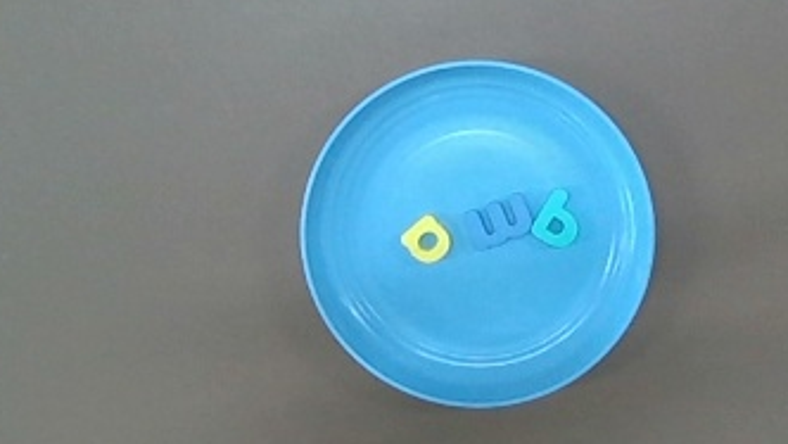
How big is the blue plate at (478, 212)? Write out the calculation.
Real size ≈ 19.8 cm
Edges: (302, 235), (653, 235)
Apparent size = 653 - 302 = 351 px
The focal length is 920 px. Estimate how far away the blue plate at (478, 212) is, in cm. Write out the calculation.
Depth = focal length × real size / apparent size = 920 × 19.8 / 351 = 51.9 cm
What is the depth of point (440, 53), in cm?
52.5
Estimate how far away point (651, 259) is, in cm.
51.7
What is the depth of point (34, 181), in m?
0.532
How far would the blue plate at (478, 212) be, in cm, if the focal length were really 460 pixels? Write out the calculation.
Depth = focal length × real size / apparent size = 460 × 19.8 / 351 = 25.9 cm
